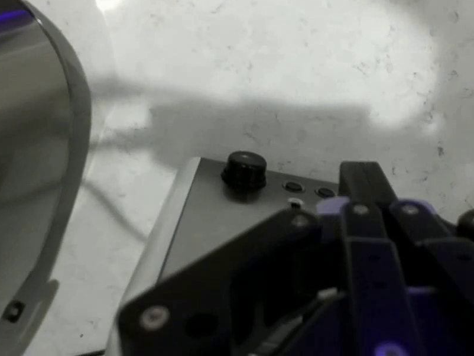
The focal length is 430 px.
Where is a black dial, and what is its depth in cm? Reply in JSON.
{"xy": [244, 171], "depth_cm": 27.2}
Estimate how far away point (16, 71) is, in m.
0.213
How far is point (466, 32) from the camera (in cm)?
30.2
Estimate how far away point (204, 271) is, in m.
0.099
